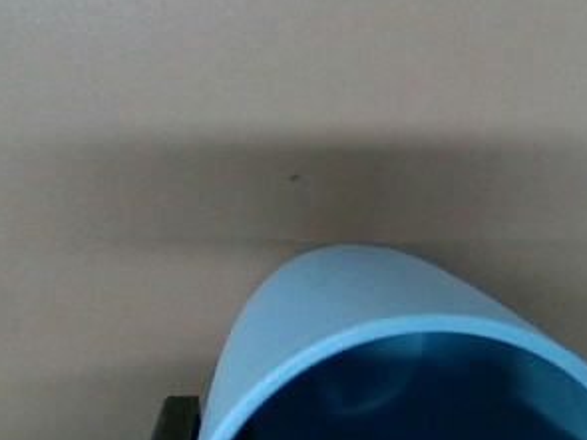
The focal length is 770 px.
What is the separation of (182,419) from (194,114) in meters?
0.08

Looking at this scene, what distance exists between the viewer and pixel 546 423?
0.553 feet

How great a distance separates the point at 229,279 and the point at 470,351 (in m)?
0.06

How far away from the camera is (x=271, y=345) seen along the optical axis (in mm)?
136

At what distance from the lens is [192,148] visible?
19.8cm

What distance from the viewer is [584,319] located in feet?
0.73

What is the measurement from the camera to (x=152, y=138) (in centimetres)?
19.6

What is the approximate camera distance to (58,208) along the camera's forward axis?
0.20m

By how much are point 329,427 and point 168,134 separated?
92 millimetres

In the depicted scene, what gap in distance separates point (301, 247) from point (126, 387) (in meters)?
0.06

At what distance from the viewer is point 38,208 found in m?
0.20

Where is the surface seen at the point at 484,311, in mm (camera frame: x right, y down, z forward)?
(32, 15, 133)

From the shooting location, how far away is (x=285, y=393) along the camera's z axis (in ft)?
0.72

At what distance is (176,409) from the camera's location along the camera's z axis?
0.16 metres

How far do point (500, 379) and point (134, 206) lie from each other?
0.10 metres

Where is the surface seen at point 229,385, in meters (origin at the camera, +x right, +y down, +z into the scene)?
(-0.011, 0.029, 0.138)

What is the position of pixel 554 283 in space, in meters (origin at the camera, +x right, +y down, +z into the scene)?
(0.072, 0.017, 0.220)

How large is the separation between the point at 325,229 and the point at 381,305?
76 mm
